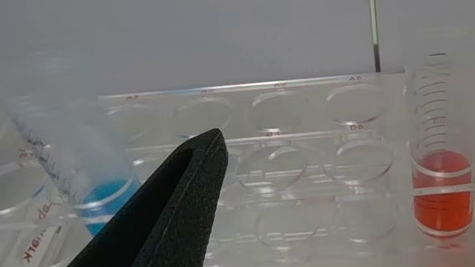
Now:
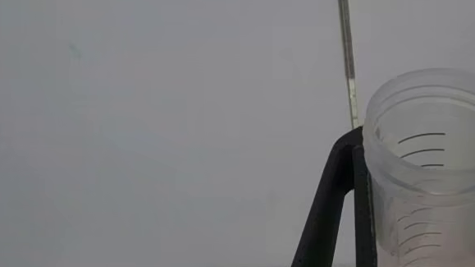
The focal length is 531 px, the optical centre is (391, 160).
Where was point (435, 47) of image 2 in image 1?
out of view
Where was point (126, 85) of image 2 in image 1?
out of view
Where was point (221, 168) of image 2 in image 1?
out of view
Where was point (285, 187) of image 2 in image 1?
out of view
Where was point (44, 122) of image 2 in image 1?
out of view
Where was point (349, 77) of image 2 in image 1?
out of view
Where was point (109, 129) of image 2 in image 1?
out of view
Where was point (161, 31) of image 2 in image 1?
out of view
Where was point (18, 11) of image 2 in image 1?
out of view
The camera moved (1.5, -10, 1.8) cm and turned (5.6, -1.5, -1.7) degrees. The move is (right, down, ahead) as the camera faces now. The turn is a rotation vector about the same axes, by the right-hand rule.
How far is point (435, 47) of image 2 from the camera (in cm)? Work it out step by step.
Match in image 1: out of view, so can't triangulate
Depth by eye ≈ 28.6 cm
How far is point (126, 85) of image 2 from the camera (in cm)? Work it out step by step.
Match in image 1: out of view, so can't triangulate
Depth by eye ≈ 29.3 cm
